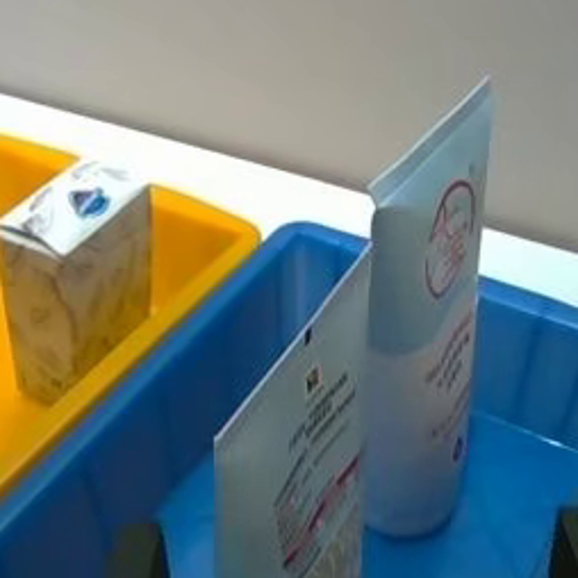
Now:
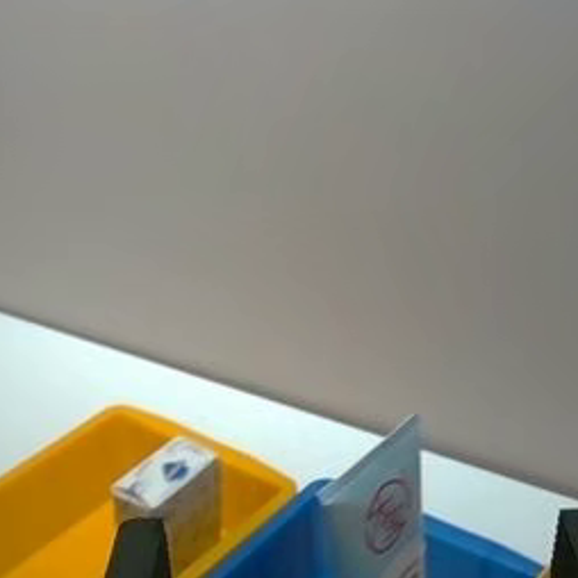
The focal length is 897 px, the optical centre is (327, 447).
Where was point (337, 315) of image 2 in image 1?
[281, 12]
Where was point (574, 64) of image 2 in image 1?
out of view
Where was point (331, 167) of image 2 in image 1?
out of view
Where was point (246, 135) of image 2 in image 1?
out of view
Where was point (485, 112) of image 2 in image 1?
out of view
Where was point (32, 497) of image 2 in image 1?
out of view
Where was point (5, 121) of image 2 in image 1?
out of view
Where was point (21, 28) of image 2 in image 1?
out of view
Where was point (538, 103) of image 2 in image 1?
out of view
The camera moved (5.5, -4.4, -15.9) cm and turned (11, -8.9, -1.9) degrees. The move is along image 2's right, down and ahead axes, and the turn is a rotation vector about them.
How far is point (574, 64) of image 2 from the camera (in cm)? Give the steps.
In image 1: out of view, so can't triangulate
Depth by eye: about 50.9 cm
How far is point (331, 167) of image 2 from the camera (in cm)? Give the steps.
In image 1: out of view, so can't triangulate
Depth by eye: about 63.4 cm
